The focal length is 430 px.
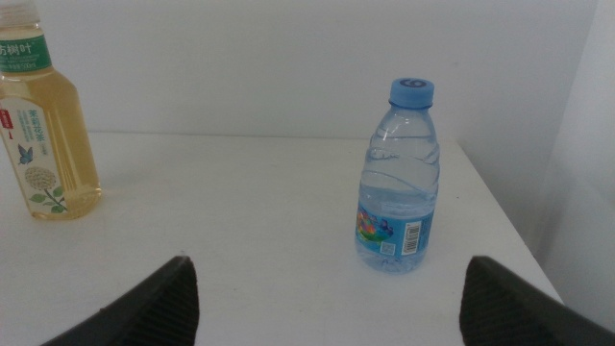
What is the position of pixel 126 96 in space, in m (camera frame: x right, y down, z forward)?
(-0.249, -0.112, 0.619)

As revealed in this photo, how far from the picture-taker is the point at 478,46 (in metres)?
0.579

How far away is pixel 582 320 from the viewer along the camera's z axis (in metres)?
0.084

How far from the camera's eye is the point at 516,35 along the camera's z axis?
1.874ft

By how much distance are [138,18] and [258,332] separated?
443 mm

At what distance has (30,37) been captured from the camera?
372 millimetres

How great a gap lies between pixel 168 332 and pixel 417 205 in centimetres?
27.7

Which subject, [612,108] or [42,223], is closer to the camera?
[42,223]

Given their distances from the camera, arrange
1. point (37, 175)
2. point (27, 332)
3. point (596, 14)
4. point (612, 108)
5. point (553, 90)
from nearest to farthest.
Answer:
point (27, 332) < point (37, 175) < point (612, 108) < point (596, 14) < point (553, 90)

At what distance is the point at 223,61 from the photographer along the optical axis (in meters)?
0.593

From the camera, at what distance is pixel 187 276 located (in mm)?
108

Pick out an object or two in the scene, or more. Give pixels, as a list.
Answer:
- water bottle [399,182]

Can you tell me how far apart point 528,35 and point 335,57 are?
25.2cm

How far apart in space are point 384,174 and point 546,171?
44.8 centimetres

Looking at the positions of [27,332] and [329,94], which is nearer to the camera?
[27,332]

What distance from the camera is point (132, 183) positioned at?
51.3cm

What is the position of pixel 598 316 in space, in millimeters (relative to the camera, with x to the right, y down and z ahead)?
(358, 171, 524)

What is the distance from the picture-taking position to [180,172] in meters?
0.538
